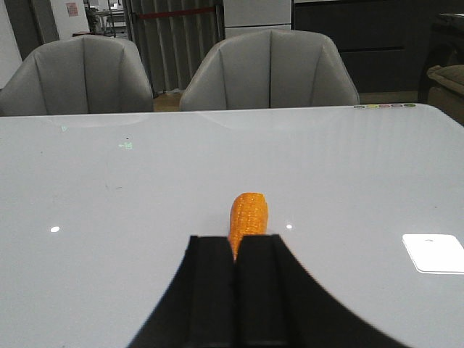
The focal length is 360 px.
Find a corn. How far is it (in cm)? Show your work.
Pixel: (248, 216)
Opposite edges: (229, 224), (266, 228)
Apparent size = √((266 − 229)² + (228 − 224)²) = 37 px
Actual size ≈ 4.0 cm
Distance from the camera = focal length × actual size / apparent size = 360 × 4.0 / 37 = 38.9 cm
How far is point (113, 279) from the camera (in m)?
0.373
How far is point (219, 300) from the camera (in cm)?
8.6
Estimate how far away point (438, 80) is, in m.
1.545
